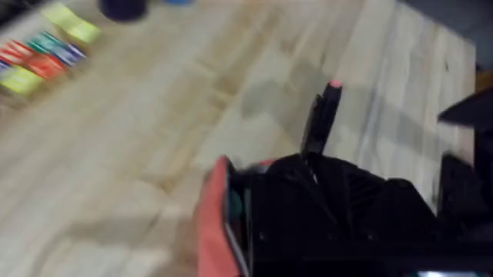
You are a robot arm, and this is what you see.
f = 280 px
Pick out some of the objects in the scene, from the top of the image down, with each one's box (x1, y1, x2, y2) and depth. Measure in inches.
- colorful small box: [26, 32, 65, 53]; 14.0 in
- colorful small box: [0, 41, 35, 65]; 13.3 in
- colorful small box: [52, 45, 86, 67]; 14.1 in
- colorful small box: [26, 55, 65, 79]; 13.4 in
- colorful small box: [0, 65, 43, 96]; 12.8 in

